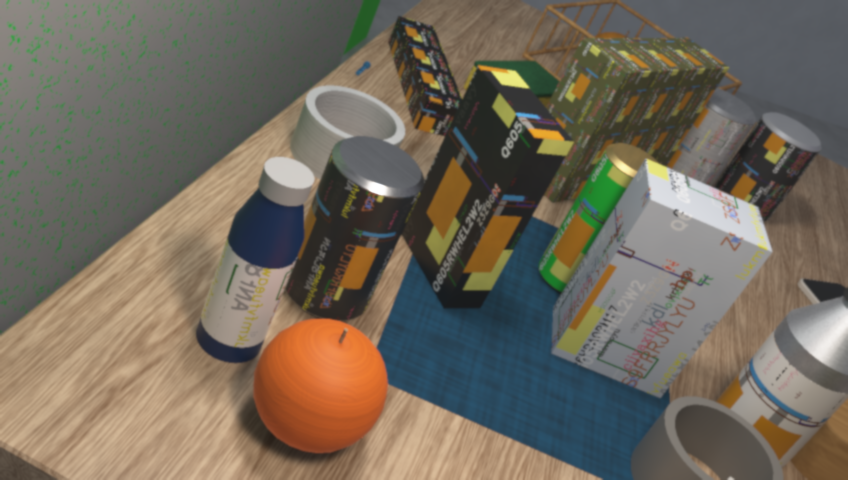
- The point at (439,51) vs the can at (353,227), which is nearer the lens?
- the can at (353,227)
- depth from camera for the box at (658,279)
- roughly 67.9 cm
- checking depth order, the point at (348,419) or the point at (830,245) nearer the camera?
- the point at (348,419)
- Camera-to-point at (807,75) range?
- roughly 365.8 cm
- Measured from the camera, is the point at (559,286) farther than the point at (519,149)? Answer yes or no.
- yes
